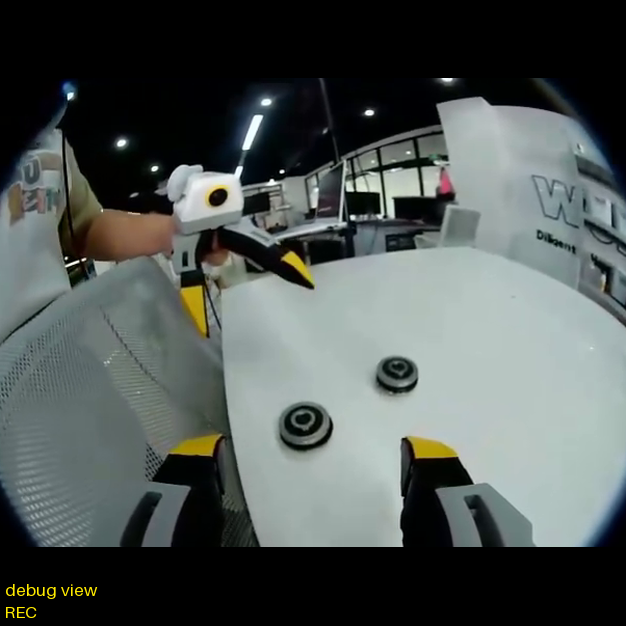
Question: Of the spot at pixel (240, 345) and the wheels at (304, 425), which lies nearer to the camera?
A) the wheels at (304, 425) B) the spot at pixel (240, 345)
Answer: A) the wheels at (304, 425)

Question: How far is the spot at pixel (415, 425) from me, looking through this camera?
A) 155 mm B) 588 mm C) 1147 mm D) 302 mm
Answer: A) 155 mm

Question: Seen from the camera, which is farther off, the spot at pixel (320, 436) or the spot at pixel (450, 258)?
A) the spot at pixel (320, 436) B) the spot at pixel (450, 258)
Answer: B) the spot at pixel (450, 258)

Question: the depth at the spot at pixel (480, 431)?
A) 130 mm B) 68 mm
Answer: A) 130 mm

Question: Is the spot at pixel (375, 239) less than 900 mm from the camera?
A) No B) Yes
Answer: A) No

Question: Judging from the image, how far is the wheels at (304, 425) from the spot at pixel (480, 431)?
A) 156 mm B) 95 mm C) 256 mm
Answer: A) 156 mm

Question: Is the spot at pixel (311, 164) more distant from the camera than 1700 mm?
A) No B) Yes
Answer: B) Yes

